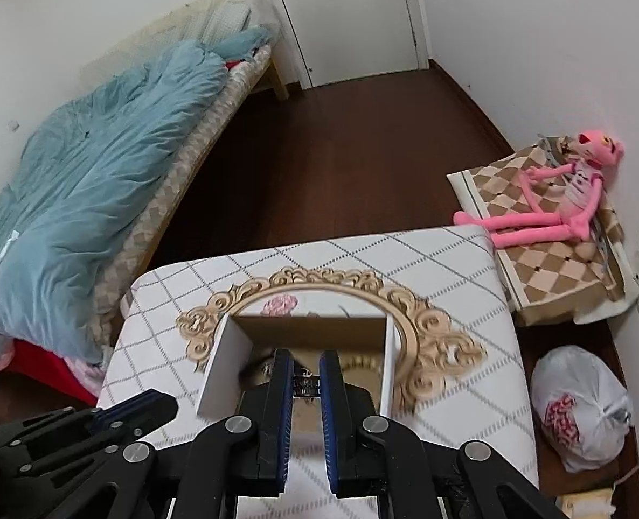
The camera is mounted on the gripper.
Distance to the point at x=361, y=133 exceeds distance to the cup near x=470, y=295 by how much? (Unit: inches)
No cup in this image.
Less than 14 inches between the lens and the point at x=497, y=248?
No.
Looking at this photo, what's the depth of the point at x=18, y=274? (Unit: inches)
16.9
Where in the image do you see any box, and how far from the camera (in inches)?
x=222, y=372, 13.1 inches
